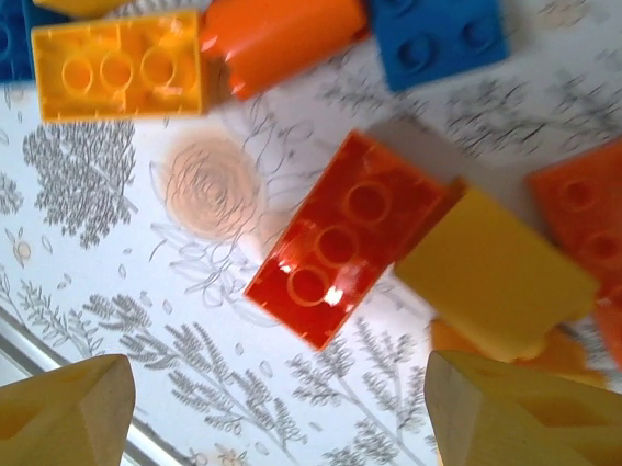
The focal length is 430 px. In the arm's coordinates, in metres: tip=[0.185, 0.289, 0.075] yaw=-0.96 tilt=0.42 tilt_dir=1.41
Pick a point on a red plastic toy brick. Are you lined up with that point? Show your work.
Red plastic toy brick: at (341, 237)
Where the gripper would land: (318, 303)
Gap right in the image ≈ 0.007 m
Gap up in the image ≈ 0.021 m
Image right, in the arm's axes = (cos(yaw), sin(yaw)) = (cos(-0.96), sin(-0.96)) = (0.574, -0.819)
Image up, in the arm's axes = (-sin(yaw), cos(yaw)) = (0.819, 0.574)
Move = gap right × image right + gap up × image up = 0.007 × (0.574, -0.819) + 0.021 × (0.819, 0.574) = (0.021, 0.006) m
New position = tip + move = (0.185, 0.289) + (0.021, 0.006) = (0.206, 0.295) m
Length of the move = √(0.021² + 0.006²) = 0.022 m
Lined up (within 0.02 m)? 0.022 ≥ 0.02, so no
